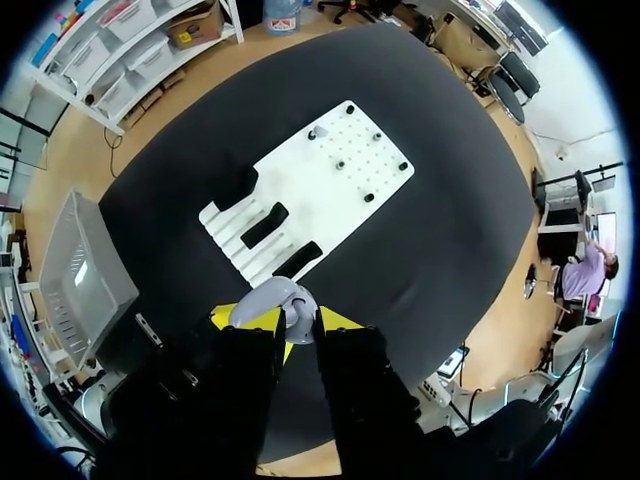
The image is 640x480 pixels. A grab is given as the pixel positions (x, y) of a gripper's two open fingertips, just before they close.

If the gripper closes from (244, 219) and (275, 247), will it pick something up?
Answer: Yes

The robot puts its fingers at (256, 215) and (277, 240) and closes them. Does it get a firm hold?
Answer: Yes

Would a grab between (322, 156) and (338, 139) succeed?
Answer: No

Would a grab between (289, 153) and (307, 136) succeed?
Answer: No

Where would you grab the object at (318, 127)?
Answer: [[302, 151], [331, 125]]

